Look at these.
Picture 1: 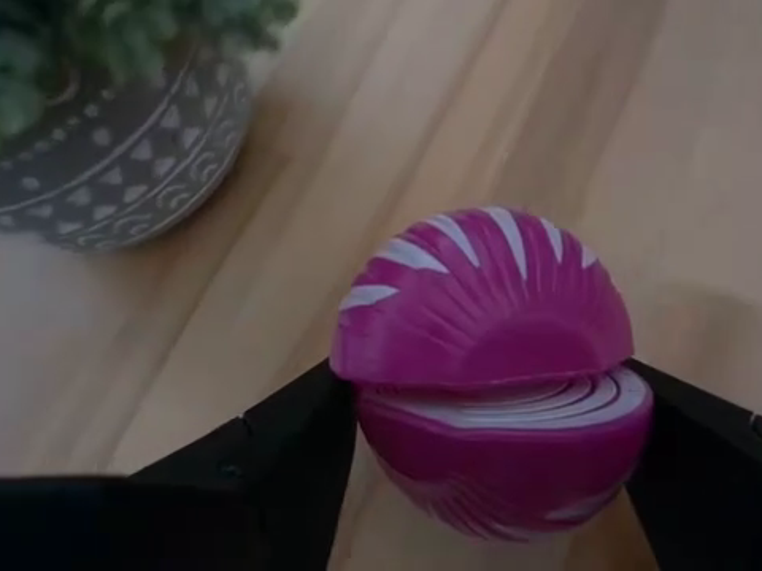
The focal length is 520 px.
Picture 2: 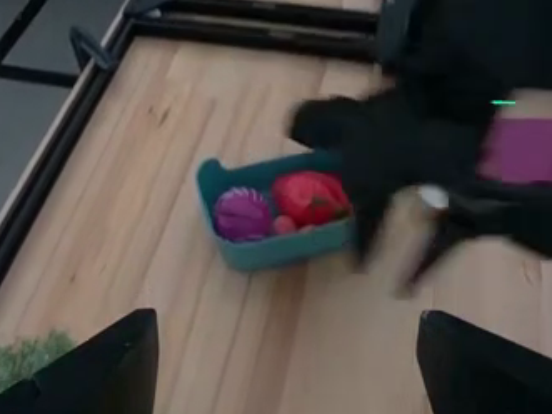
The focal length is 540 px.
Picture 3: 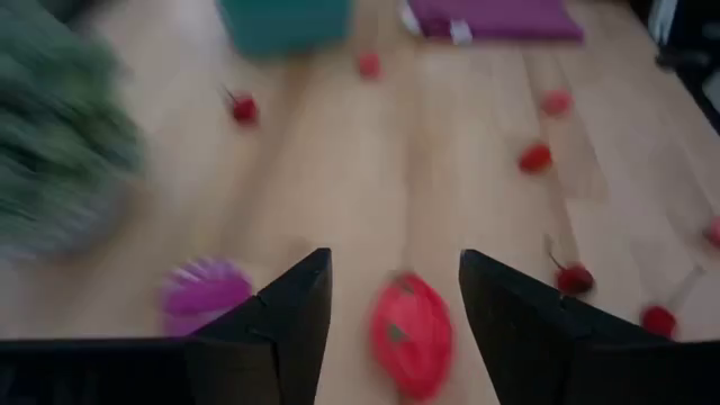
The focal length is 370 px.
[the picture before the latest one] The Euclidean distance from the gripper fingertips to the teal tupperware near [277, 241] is 33.9 cm.
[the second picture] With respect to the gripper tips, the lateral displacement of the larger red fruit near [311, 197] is 5.3 cm right.
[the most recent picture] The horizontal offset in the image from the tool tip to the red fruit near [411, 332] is 1.6 cm right.
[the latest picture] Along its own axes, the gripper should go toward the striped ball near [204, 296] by 9.6 cm left and 5.7 cm down.
